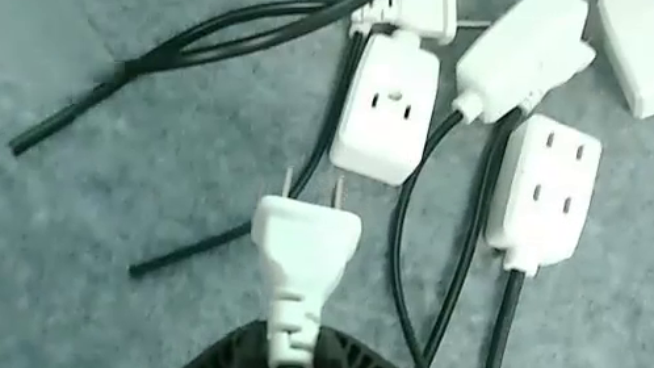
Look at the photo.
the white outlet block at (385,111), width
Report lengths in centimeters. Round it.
My estimate is 3 cm.
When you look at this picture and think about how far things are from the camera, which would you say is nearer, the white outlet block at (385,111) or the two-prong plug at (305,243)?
the two-prong plug
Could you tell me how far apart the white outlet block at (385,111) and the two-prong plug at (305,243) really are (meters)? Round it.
Looks like 0.08 m.
